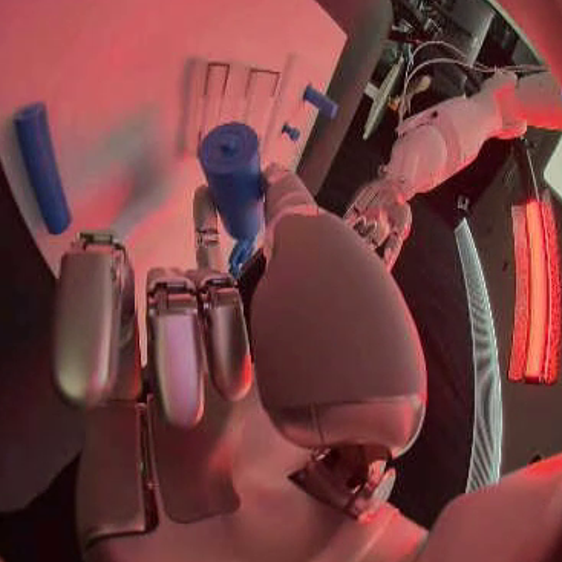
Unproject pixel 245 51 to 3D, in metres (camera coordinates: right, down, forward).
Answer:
(-0.021, -0.135, 0.111)

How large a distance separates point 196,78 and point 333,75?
10.42 inches

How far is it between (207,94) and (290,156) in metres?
0.22

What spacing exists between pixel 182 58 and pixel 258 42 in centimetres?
6.9

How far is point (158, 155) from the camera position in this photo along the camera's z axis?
10.9cm

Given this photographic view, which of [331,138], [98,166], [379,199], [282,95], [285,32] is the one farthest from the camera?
[331,138]

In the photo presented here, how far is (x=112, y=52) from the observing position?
0.156 feet

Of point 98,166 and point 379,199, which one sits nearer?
point 98,166

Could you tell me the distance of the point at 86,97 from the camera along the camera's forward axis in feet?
0.16

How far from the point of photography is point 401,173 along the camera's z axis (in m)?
0.32

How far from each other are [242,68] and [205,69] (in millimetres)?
25

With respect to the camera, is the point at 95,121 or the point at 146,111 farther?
the point at 146,111

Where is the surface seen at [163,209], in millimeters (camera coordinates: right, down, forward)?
(-93, -44, 141)

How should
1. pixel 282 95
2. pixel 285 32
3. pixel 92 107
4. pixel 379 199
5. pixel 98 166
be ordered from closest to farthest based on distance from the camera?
pixel 92 107 < pixel 98 166 < pixel 285 32 < pixel 282 95 < pixel 379 199

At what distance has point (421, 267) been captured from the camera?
1.70 m

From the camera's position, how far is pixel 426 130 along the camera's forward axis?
0.979ft

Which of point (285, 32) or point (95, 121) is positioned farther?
point (285, 32)

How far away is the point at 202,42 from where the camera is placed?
0.269ft

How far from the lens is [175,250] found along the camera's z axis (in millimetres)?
187

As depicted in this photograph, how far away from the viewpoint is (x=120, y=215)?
10.7cm

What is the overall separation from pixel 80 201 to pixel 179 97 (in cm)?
7.9

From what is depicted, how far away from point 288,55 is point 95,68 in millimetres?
172

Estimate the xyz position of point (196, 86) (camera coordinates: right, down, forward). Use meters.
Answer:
(-0.052, -0.099, 0.100)
